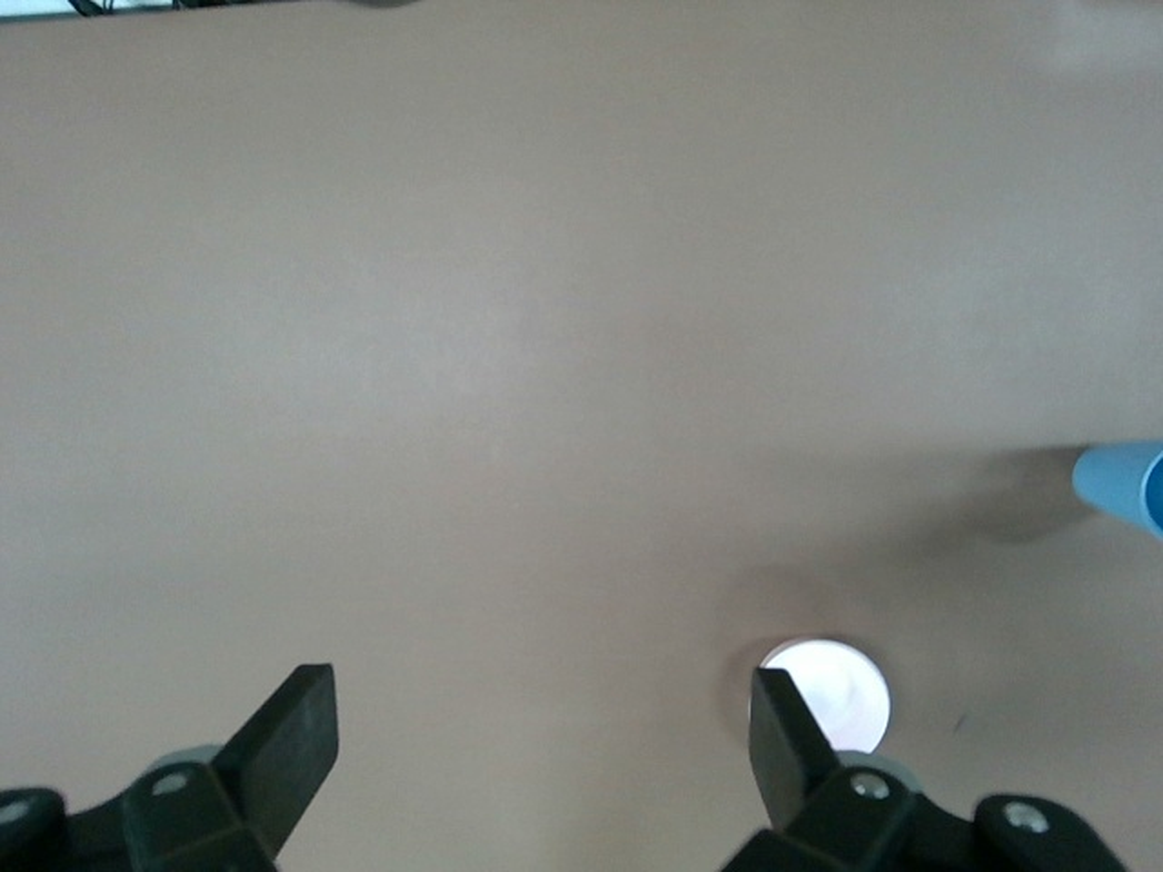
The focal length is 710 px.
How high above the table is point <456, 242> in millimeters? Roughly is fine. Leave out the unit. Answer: 0
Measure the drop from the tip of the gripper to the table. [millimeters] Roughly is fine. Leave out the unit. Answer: 484
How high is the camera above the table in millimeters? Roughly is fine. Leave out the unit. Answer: 643
